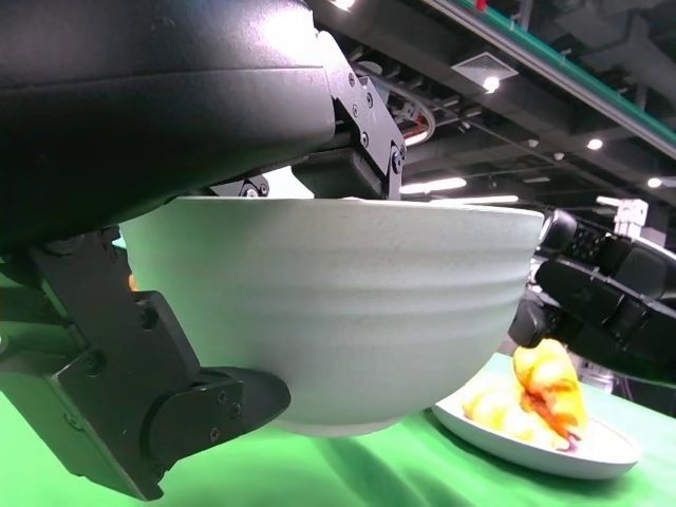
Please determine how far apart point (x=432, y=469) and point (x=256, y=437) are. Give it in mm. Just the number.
136
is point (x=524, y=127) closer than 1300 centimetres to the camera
Yes.
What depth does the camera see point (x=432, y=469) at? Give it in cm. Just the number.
31.3
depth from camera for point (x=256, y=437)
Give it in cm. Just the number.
30.8
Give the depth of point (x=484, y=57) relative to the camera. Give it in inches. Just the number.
155.8
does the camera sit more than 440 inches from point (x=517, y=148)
No.
